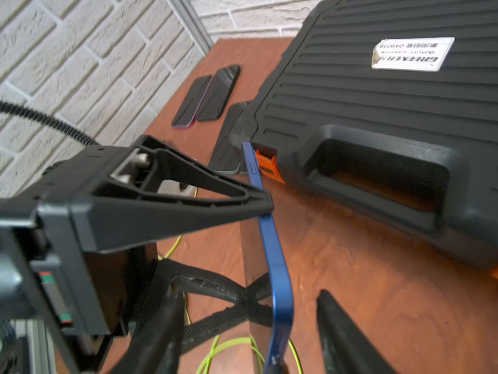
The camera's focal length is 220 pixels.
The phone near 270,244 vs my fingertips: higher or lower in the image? higher
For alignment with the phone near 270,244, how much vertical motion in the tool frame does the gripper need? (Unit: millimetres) 16 millimeters up
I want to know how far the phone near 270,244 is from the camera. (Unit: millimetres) 102 millimeters
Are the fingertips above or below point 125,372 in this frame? above
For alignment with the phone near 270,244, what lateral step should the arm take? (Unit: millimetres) 8 millimeters to the right
